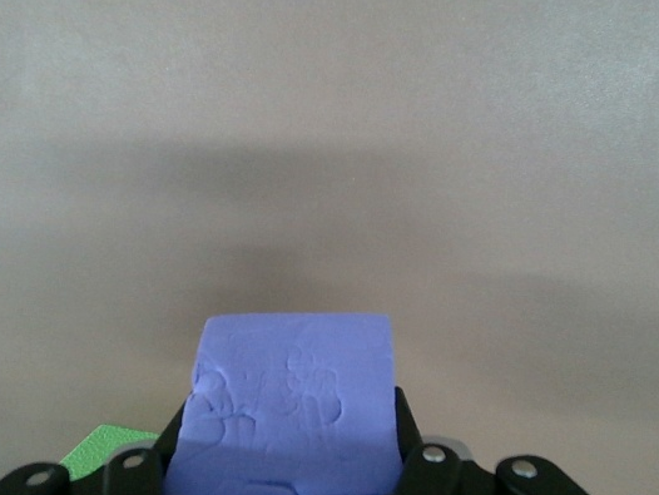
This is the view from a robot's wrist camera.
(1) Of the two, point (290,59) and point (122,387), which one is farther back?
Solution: Point (122,387)
